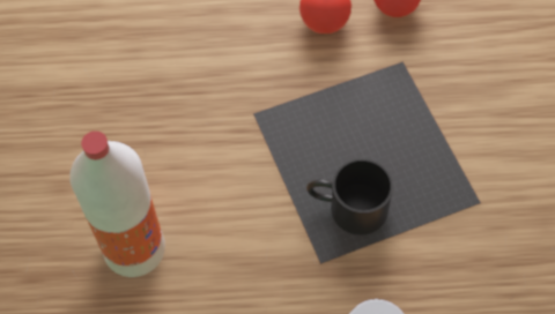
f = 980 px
### how far away is the spot at pixel (102,200) from the camera in this shot
I need it in meters. Number only.
1.16

### What is the direct line distance between the bottle at pixel (117,204) and the mug at pixel (357,193) (meters)? Number only.
0.40

### Relative to the camera, is the bottle at pixel (117,204) farther off than the mug at pixel (357,193)? Return a boolean.
False

